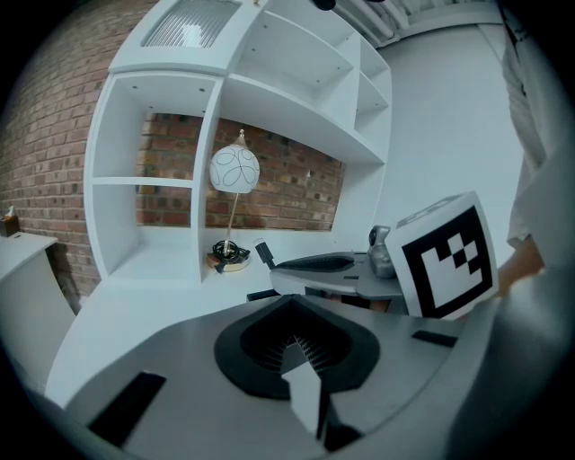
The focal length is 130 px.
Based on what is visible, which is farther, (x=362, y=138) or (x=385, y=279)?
(x=362, y=138)

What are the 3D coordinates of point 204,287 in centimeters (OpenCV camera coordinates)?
(-21.8, 15.8, 29.8)

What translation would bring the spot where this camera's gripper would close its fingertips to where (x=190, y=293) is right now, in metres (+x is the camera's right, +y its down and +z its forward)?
(-0.245, 0.108, 0.157)

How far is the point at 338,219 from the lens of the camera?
0.79m

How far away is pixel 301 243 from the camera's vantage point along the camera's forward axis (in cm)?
72.6

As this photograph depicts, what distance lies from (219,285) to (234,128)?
592mm

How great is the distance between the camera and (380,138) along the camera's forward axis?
0.53 m

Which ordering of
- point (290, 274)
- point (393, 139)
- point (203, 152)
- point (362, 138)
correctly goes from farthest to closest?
point (393, 139), point (362, 138), point (203, 152), point (290, 274)

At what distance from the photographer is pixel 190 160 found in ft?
1.44

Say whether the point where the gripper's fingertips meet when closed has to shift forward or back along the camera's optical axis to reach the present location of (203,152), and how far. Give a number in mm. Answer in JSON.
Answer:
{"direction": "forward", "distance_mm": 123}

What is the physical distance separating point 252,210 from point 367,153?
0.58m

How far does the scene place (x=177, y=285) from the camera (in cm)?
27.1

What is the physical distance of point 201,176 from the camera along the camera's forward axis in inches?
10.15

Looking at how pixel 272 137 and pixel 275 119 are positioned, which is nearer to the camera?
pixel 275 119

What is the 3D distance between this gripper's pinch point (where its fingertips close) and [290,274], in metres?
0.02

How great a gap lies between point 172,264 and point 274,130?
0.60 m

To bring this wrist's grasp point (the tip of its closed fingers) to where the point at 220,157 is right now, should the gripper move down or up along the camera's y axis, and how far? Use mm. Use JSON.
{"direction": "up", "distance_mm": 215}

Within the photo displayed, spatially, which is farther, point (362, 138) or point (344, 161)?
point (344, 161)

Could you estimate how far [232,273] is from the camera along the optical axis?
1.272ft

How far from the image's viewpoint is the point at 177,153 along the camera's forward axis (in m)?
0.40

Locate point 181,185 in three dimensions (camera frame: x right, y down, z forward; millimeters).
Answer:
(-223, -84, 230)

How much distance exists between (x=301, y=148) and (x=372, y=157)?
0.35 metres

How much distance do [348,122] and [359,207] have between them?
16.62 inches

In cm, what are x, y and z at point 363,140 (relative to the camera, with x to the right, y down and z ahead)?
(28.0, -32.6, 42.7)

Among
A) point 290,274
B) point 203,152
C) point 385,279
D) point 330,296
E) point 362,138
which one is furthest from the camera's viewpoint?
point 362,138

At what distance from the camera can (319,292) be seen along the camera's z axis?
10.3 cm

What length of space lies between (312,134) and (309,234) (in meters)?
0.49
